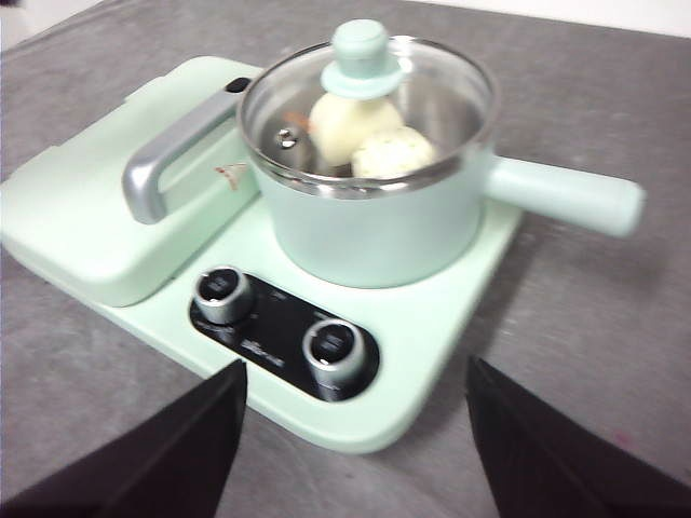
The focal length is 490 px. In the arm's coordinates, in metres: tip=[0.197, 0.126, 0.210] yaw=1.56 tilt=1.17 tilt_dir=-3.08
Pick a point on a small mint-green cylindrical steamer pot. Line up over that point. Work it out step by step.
Small mint-green cylindrical steamer pot: at (373, 232)
Where the gripper would land: below the image
Gap right in the image ≈ -0.001 m
Gap up in the image ≈ 0.138 m
Image right, in the arm's axes = (cos(yaw), sin(yaw)) = (cos(1.56), sin(1.56)) = (0.011, 1.000)
Image up, in the arm's axes = (-sin(yaw), cos(yaw)) = (-1.000, 0.011)
Move = gap right × image right + gap up × image up = -0.001 × (0.011, 1.000) + 0.138 × (-1.000, 0.011) = (-0.138, 0.001) m
New position = tip + move = (0.197, 0.126) + (-0.138, 0.001) = (0.059, 0.127) m
Length of the move = √((-0.138)² + 0.001²) = 0.138 m
Lined up already (within 0.02 m)? 0.138 ≥ 0.02, so no
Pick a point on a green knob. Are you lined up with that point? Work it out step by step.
Green knob: at (360, 53)
Where the gripper would land: below the image
Gap right in the image ≈ 0.002 m
Gap up in the image ≈ 0.201 m
Image right, in the arm's axes = (cos(yaw), sin(yaw)) = (cos(1.56), sin(1.56)) = (0.011, 1.000)
Image up, in the arm's axes = (-sin(yaw), cos(yaw)) = (-1.000, 0.011)
Move = gap right × image right + gap up × image up = 0.002 × (0.011, 1.000) + 0.201 × (-1.000, 0.011) = (-0.201, 0.004) m
New position = tip + move = (0.197, 0.126) + (-0.201, 0.004) = (-0.004, 0.130) m
Length of the move = √((-0.201)² + 0.004²) = 0.201 m
Lined up (within 0.02 m)? 0.201 ≥ 0.02, so no
